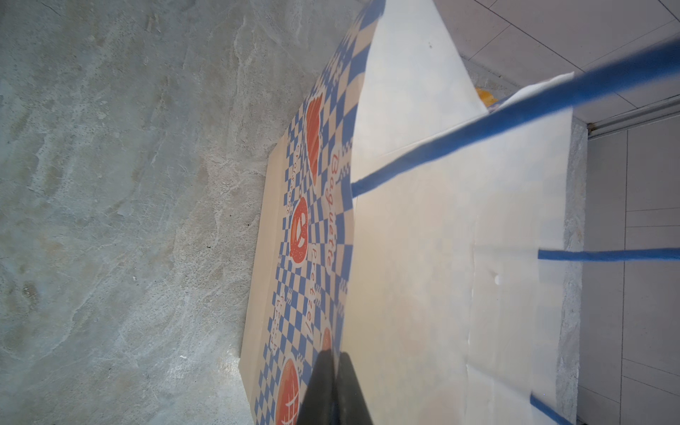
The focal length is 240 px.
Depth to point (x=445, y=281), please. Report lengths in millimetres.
~210 mm

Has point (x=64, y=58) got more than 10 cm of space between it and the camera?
yes

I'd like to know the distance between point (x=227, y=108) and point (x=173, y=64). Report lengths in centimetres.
~8 cm

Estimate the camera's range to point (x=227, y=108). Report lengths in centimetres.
~33 cm

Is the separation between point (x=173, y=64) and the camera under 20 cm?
no

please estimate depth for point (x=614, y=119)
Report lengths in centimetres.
~60 cm

